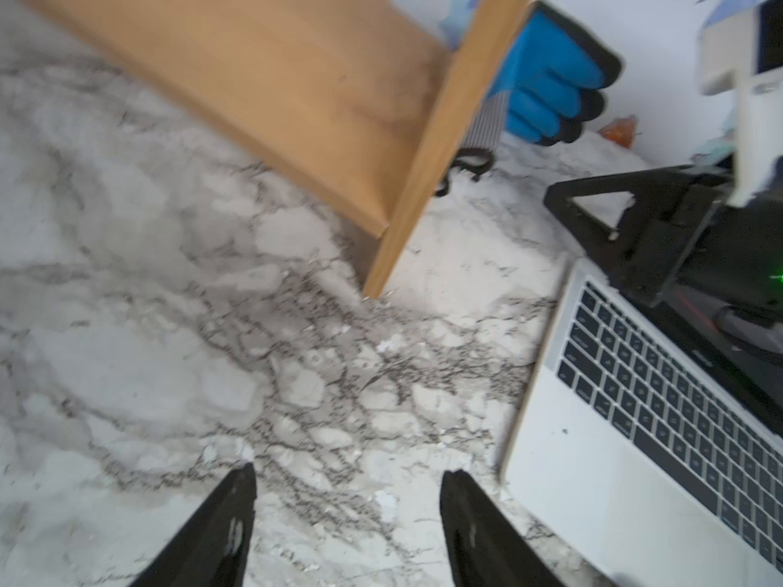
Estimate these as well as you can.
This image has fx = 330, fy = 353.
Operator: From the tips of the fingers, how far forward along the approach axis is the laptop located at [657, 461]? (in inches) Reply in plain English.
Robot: Along the gripper's pointing direction, the laptop located at [657, 461] lies ahead of the fingertips by 4.7 in.
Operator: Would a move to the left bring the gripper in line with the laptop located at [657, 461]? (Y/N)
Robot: N
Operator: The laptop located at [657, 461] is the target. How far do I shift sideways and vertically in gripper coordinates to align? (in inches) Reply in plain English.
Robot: To center the laptop located at [657, 461] on the tool axis, the gripper moves 9.9 in to the right and 5.5 in down.
